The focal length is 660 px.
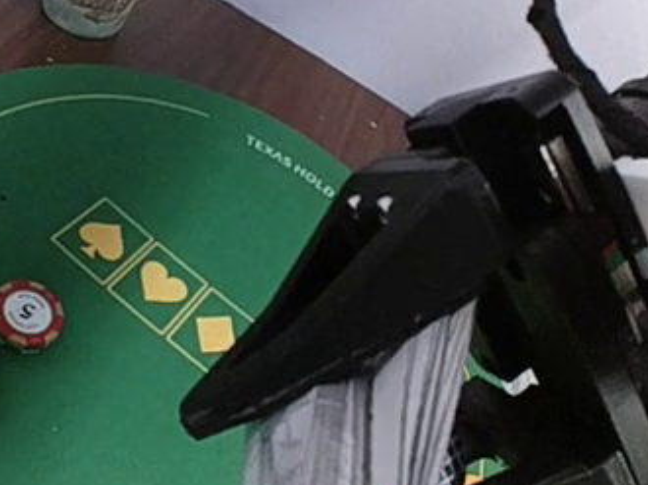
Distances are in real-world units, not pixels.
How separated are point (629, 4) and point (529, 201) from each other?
0.655m

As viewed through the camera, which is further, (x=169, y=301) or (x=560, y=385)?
(x=169, y=301)

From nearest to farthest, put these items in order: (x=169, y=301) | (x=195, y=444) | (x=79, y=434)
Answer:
(x=79, y=434) < (x=195, y=444) < (x=169, y=301)

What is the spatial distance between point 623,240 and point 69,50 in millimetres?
470

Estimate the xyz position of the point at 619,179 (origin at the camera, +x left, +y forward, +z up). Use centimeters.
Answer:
(-6.2, 12.9, 1.3)

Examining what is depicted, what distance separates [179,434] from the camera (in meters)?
0.338

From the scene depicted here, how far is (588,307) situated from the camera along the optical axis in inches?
4.99

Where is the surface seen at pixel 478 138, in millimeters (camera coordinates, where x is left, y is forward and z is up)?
(-35, 144, 23)

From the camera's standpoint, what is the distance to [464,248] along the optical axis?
119 mm

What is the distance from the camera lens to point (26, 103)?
42.2 centimetres

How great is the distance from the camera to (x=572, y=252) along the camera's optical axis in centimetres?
12.5

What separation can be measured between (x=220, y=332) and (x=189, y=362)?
32 mm

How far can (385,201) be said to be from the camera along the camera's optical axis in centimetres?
14.3

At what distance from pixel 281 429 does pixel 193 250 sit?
12.97 inches

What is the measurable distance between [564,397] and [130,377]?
25.7 cm

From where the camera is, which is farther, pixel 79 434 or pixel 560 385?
pixel 79 434

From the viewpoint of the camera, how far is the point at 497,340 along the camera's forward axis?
174 mm

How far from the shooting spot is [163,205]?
0.436 meters

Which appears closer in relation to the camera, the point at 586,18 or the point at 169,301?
the point at 169,301

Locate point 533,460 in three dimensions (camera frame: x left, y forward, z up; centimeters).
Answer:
(-4.8, 14.3, -5.1)

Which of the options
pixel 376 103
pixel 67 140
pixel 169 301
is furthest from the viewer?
pixel 376 103

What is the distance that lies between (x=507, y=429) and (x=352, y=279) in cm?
6.5

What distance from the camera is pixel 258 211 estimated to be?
0.485 meters
